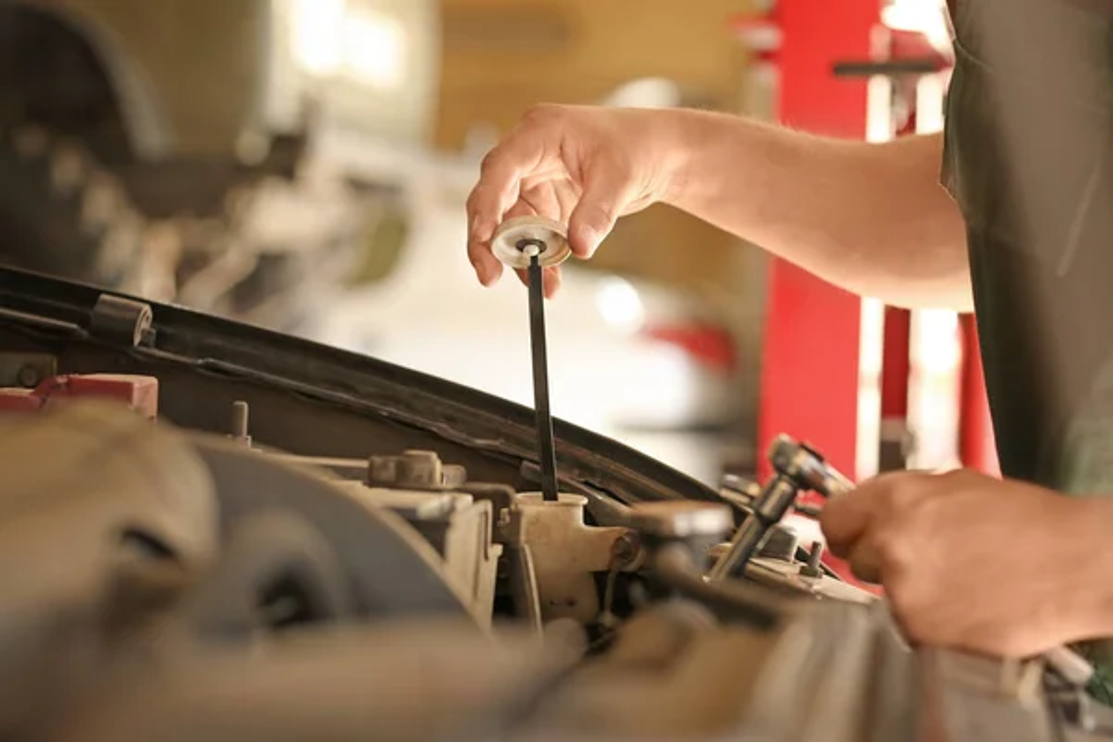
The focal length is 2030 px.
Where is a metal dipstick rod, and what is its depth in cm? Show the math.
Pixel: (540, 368)
Edge pixels: (531, 240), (550, 501)
Span in pixels = sqrt((550 - 531)^2 + (501 - 240)^2) = 262 px
Real span ≈ 17.0 cm
Depth = focal length * real span / span in pixels = 2030 * 17.0 / 262 = 131.7 cm
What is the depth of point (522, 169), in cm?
149.8
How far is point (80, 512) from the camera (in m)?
0.941
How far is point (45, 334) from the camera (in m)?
1.415
